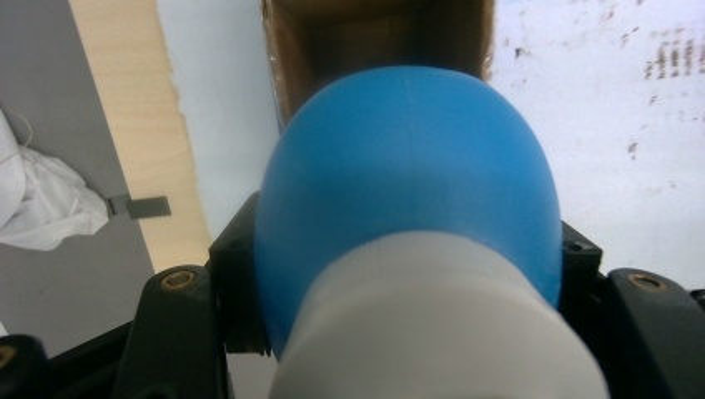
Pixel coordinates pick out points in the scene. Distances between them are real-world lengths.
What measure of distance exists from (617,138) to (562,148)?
0.05 meters

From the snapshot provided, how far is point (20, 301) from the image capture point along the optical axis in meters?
1.20

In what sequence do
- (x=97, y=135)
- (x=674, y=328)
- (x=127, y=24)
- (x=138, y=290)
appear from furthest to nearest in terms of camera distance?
(x=138, y=290)
(x=97, y=135)
(x=127, y=24)
(x=674, y=328)

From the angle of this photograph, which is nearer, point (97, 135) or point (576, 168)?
point (576, 168)

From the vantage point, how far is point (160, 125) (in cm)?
35.1

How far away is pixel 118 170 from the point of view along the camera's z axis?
1.04 meters

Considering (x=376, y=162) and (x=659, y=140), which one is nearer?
(x=376, y=162)

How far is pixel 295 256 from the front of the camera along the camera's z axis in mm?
82

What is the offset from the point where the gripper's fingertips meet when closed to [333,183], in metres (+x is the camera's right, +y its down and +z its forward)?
(-0.014, -0.011, -0.033)

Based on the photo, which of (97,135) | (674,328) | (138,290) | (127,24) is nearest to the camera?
(674,328)

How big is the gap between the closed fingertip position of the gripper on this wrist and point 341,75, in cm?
23.3

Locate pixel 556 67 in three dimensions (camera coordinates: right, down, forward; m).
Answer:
(0.179, -0.117, 0.315)

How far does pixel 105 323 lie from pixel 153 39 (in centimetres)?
126.1

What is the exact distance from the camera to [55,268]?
45.65 inches

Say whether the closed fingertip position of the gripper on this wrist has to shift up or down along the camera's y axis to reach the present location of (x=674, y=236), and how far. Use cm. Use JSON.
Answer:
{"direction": "down", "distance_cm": 3.0}

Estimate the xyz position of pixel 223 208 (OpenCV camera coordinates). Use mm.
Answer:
(-131, 9, 365)

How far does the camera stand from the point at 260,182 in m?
0.36

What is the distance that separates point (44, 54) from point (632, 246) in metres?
1.32

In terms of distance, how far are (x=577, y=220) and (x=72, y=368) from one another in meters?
0.40

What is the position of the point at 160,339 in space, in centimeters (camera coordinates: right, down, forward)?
(-3.6, 2.6, 6.6)

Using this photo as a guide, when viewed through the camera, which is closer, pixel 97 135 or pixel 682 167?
pixel 682 167

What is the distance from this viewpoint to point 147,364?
0.06m

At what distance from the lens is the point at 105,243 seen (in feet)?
3.71

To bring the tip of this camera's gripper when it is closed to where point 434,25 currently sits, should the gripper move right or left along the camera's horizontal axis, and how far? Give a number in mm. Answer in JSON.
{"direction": "right", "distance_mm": 48}

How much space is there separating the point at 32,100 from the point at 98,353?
1.27m

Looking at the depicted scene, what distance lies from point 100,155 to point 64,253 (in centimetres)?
37.1

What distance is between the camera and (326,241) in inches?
3.08
